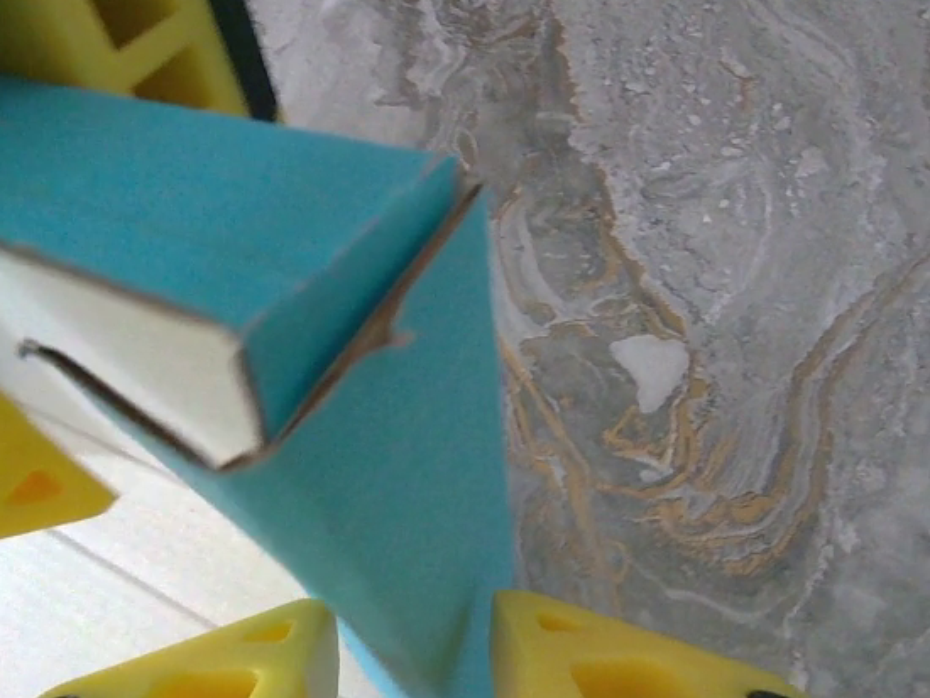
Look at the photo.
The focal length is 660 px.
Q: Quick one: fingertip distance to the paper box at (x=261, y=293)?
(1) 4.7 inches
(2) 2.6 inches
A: (2) 2.6 inches
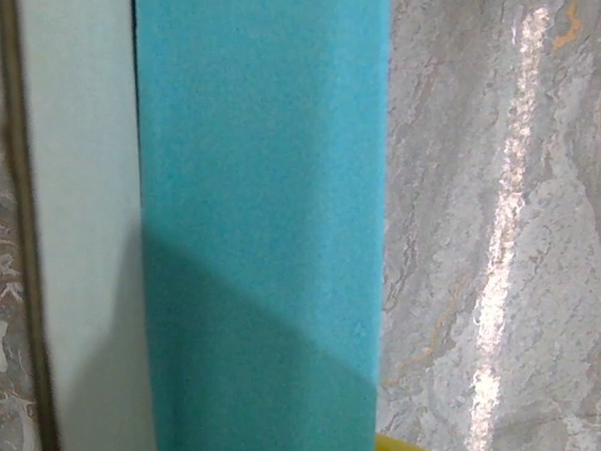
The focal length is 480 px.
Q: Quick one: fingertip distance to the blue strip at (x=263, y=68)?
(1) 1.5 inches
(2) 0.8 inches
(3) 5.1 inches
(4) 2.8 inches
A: (4) 2.8 inches
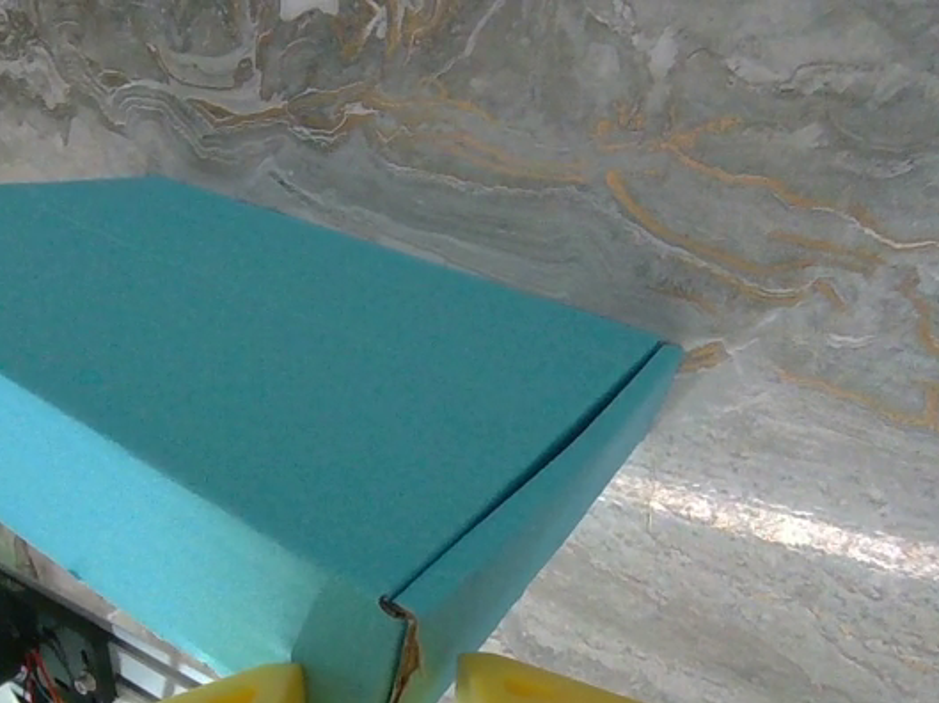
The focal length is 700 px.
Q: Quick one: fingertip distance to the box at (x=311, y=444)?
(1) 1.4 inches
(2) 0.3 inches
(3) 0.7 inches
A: (1) 1.4 inches
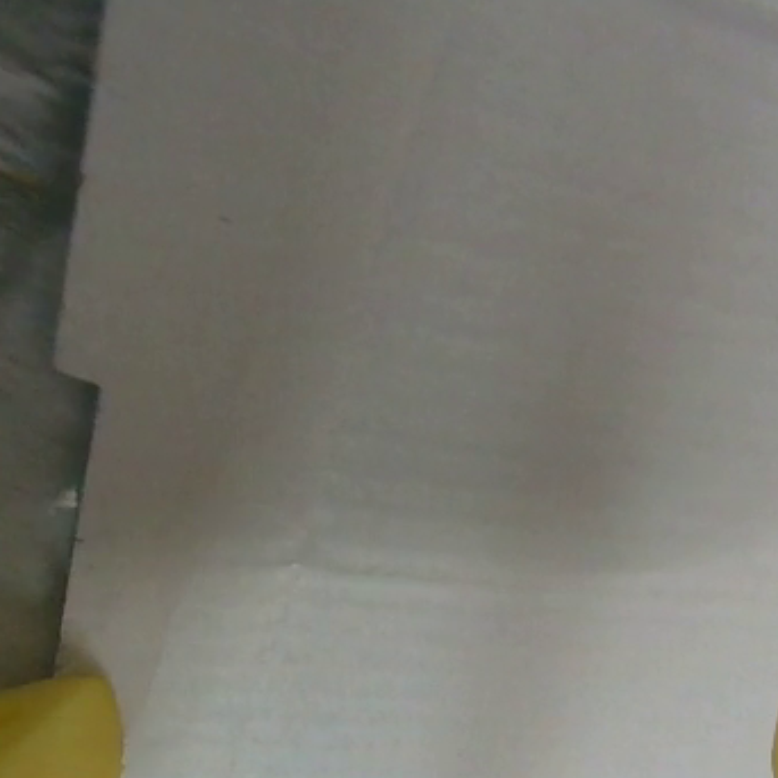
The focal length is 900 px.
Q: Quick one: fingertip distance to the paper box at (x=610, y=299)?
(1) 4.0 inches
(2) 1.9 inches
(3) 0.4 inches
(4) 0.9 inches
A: (2) 1.9 inches
